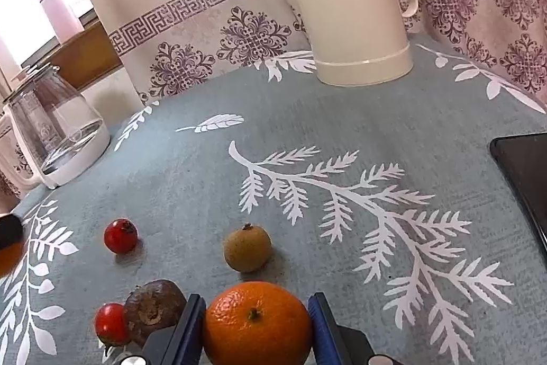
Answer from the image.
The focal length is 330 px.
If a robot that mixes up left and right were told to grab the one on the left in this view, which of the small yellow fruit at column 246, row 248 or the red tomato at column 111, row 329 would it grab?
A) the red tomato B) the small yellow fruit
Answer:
B
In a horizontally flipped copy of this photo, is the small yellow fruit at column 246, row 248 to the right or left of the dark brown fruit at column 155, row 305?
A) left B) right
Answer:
A
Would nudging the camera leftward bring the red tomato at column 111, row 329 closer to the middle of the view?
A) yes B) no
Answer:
A
